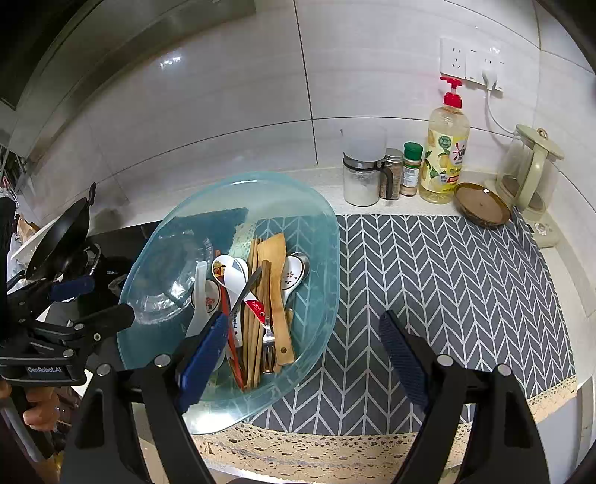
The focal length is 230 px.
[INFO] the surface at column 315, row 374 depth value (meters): 0.25
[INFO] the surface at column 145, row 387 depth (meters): 0.05
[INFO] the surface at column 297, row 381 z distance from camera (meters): 0.15
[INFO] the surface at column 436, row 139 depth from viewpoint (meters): 0.33
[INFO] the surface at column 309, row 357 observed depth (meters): 0.16
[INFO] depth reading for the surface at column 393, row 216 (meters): 0.40
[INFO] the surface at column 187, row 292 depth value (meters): 0.33
